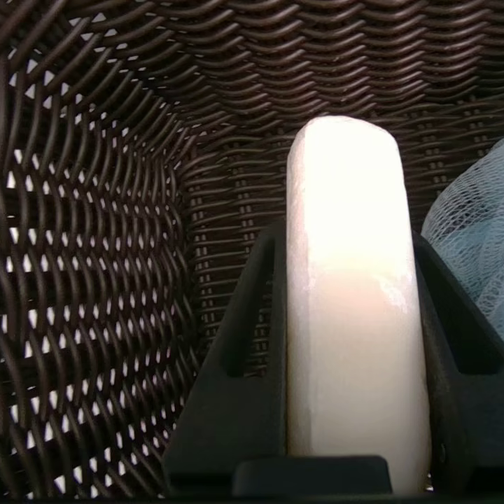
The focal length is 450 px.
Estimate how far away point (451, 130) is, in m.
0.192
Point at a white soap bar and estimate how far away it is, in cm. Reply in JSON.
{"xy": [356, 376], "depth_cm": 8.4}
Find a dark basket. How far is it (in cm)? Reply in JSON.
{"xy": [98, 117], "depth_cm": 15.5}
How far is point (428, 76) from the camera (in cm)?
17.7
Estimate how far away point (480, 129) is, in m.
0.191
